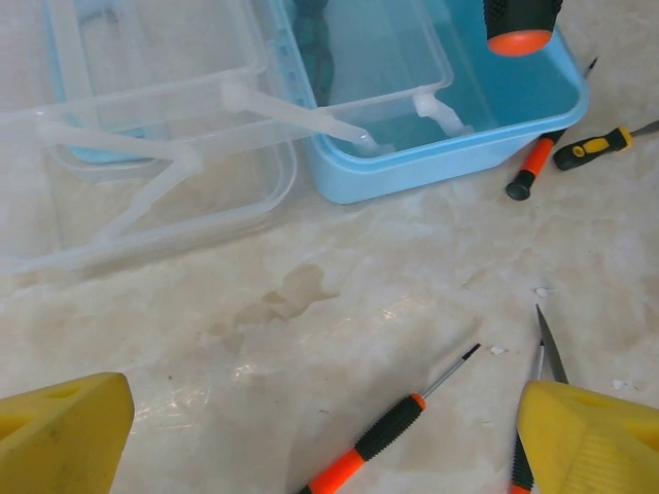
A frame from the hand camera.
Is the camera more than 400 mm away from the spot at (483, 388)? Yes or no? Answer: No
How much distance lies between the spot at (282, 200) and the spot at (378, 432), point to point in millimetres? Answer: 148 mm or so.
What depth does the camera see the spot at (378, 432) at in millimetres? Answer: I'd say 221 mm.
